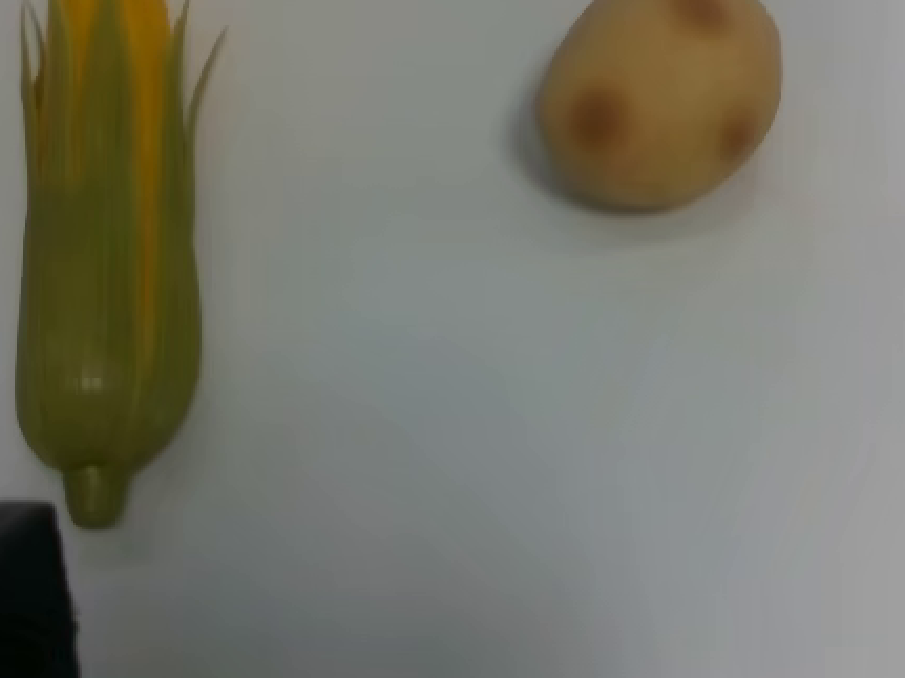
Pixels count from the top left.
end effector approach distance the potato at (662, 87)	0.24 m.
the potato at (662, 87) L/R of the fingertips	Right.
